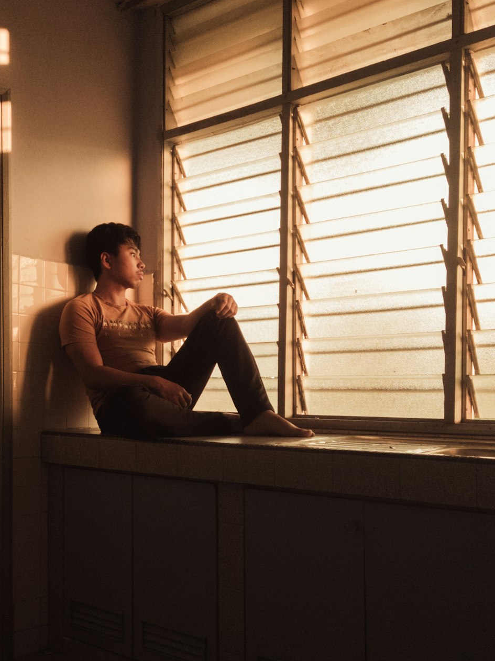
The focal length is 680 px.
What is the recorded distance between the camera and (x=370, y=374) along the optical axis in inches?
115

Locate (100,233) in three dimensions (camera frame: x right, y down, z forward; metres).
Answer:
(-0.72, -0.48, 3.34)

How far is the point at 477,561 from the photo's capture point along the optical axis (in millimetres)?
1757

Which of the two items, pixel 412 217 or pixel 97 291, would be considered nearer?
pixel 412 217

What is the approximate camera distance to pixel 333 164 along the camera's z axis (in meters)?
3.09

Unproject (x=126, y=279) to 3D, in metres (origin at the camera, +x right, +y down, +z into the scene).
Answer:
(-0.59, -0.25, 3.35)

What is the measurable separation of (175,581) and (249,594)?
1.19 ft

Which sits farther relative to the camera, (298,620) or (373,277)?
(373,277)

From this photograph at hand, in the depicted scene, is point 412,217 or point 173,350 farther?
point 173,350

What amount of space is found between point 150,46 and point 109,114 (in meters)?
0.50

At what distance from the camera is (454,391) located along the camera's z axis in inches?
103

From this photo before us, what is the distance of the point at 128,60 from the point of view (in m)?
3.77

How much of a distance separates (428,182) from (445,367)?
2.48ft

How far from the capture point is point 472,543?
1775mm

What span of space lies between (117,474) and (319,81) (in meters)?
1.96

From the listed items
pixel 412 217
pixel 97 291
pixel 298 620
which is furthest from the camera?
pixel 97 291

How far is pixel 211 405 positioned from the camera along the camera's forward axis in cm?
347

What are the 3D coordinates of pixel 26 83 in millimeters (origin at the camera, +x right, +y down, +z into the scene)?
(-1032, -1157, 3203)

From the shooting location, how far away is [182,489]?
253 cm

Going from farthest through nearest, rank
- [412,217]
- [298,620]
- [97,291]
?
[97,291]
[412,217]
[298,620]

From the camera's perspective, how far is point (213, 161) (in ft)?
11.7

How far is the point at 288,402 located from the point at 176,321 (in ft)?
2.29

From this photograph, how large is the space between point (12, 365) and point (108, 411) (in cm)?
56
